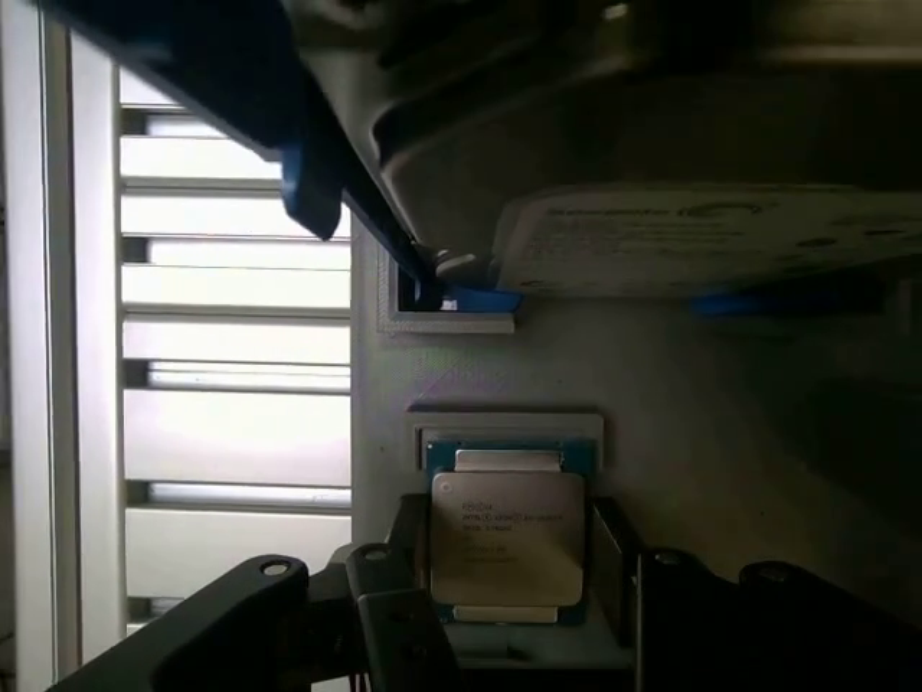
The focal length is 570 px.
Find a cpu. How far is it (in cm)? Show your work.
Pixel: (507, 538)
Opposite edges: (507, 449), (507, 622)
Size in pixels = 622 - 449 = 173 px
Physical size ≈ 4.4 cm
Distance = focal length × physical size / size in pixels = 570 × 4.4 / 173 = 14.5 cm
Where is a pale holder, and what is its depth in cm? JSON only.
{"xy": [507, 427], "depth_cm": 16.4}
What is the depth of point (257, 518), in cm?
18.5
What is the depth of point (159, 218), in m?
0.180
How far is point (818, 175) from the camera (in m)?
0.047
